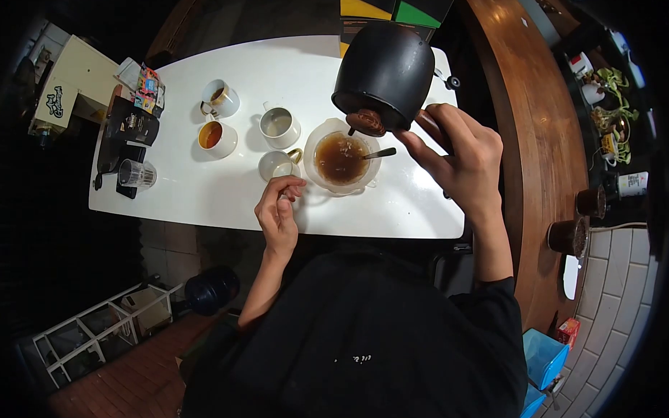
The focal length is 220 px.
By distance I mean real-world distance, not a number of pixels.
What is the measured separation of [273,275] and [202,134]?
40.0 cm

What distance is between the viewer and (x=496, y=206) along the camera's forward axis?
199 mm

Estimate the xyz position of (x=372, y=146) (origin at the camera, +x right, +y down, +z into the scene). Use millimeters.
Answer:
(62, -102, 348)

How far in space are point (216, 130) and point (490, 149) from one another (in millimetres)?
593

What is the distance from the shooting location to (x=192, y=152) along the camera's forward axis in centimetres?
52.8

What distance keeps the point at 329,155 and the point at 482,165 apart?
255mm

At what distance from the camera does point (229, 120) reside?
0.535 meters

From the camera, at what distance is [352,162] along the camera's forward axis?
14.17 inches

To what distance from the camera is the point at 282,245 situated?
32.8 centimetres

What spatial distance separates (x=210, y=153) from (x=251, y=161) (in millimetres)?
127

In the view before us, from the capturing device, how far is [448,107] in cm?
15.0

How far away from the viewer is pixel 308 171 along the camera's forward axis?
0.345m

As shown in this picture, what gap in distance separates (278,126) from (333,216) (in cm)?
26.6

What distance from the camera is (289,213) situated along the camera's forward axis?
11.42 inches

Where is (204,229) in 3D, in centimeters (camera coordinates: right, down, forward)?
(-99.1, 16.3, 147.7)

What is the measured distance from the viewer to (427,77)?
157mm

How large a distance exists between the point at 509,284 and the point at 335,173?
339mm

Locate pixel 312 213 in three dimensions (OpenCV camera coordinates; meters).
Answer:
(-0.051, 0.010, 0.518)
